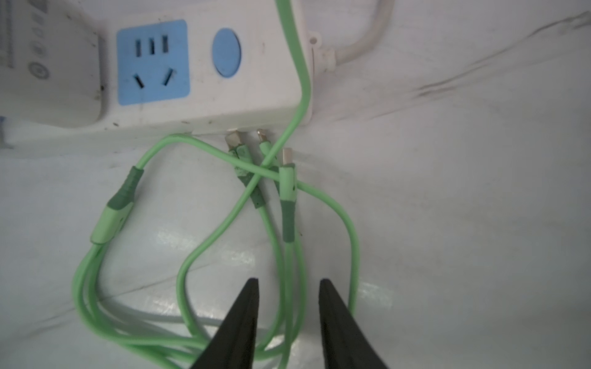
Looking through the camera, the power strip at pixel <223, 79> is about 9 cm away.
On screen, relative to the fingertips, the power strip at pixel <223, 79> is higher.
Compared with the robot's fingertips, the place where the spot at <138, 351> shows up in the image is lower.
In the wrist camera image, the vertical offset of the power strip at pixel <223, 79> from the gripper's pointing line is 8 cm up.
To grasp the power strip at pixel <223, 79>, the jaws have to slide left.
